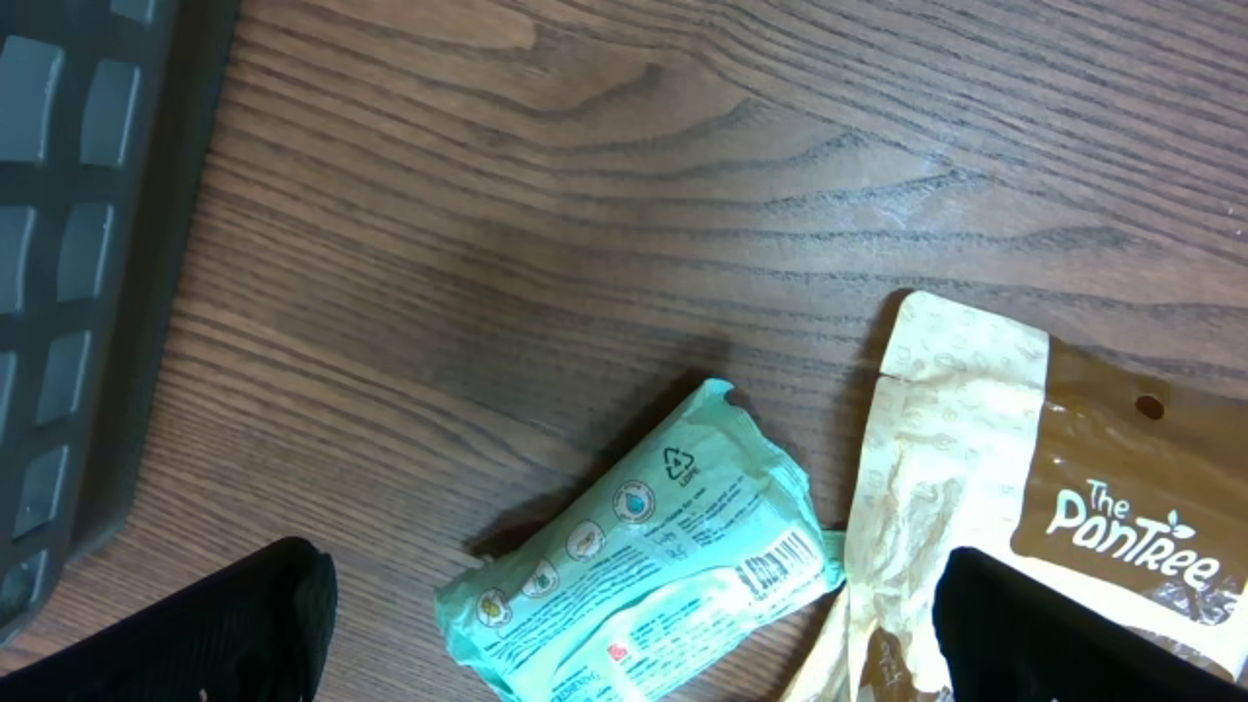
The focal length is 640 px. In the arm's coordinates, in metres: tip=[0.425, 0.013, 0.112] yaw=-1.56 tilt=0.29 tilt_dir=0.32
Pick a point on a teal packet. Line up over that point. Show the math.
Teal packet: pixel (687, 552)
Where the gripper would land: (655, 391)
Gap right in the image ≈ 0.013 m
Gap up in the image ≈ -0.043 m
Image right, in the arm's axes = (cos(yaw), sin(yaw)) = (cos(-1.56), sin(-1.56)) = (0.011, -1.000)
Image up, in the arm's axes = (-sin(yaw), cos(yaw)) = (1.000, 0.011)
Move = gap right * image right + gap up * image up = 0.013 * (0.011, -1.000) + (-0.043) * (1.000, 0.011) = (-0.043, -0.013) m
New position = tip + move = (0.425, 0.013) + (-0.043, -0.013) = (0.382, 0.000) m
Distance to move = sqrt((-0.043)^2 + (-0.013)^2) = 0.045 m
Lined up already (within 0.02 m)? 0.045 >= 0.02, so no
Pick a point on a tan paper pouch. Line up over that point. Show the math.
Tan paper pouch: pixel (1055, 461)
Where the gripper would land: (655, 391)
Gap right in the image ≈ 0.111 m
Gap up in the image ≈ -0.007 m
Image right, in the arm's axes = (cos(yaw), sin(yaw)) = (cos(-1.56), sin(-1.56)) = (0.011, -1.000)
Image up, in the arm's axes = (-sin(yaw), cos(yaw)) = (1.000, 0.011)
Move = gap right * image right + gap up * image up = 0.111 * (0.011, -1.000) + (-0.007) * (1.000, 0.011) = (-0.006, -0.111) m
New position = tip + move = (0.425, 0.013) + (-0.006, -0.111) = (0.419, -0.098) m
Distance to move = sqrt((-0.006)^2 + (-0.111)^2) = 0.111 m
Lined up already (within 0.02 m)? 0.111 >= 0.02, so no
